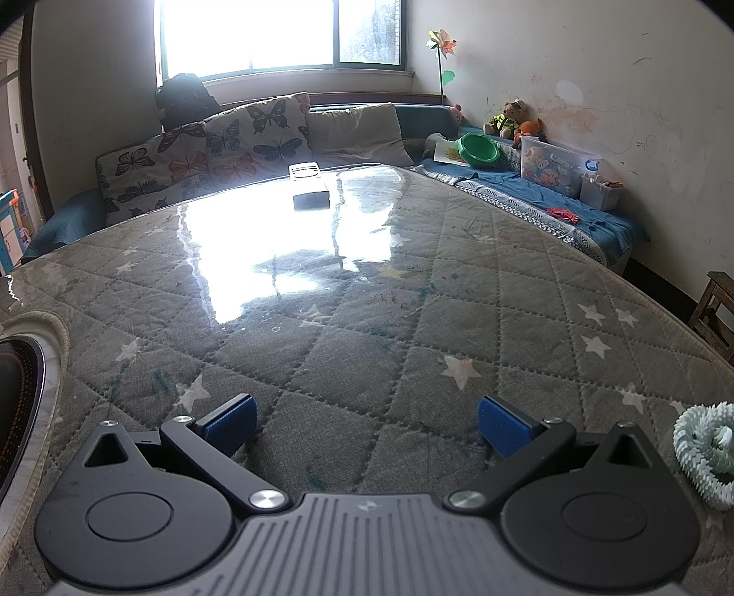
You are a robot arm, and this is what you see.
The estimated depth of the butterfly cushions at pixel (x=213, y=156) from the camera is 1.45 m.
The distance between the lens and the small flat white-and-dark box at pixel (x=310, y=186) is 0.42 m.
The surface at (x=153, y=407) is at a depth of 0.16 m.
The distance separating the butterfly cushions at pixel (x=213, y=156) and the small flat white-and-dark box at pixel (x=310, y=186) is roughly 1.38 m.
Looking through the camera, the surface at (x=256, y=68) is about 2.04 m away.
